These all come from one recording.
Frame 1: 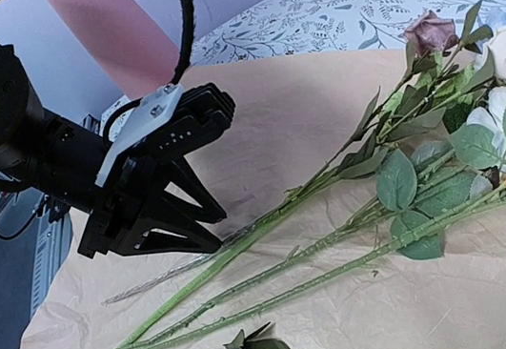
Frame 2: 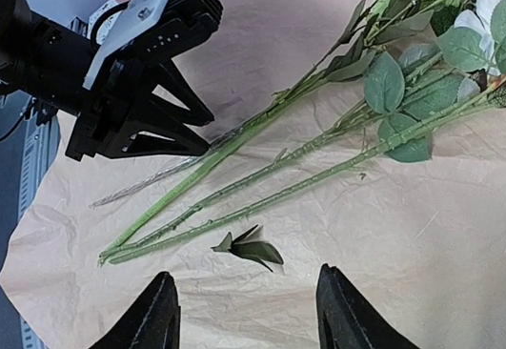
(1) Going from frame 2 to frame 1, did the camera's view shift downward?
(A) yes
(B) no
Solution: B
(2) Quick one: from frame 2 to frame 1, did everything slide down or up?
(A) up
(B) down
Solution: B
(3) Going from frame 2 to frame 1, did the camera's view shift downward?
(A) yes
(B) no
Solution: B
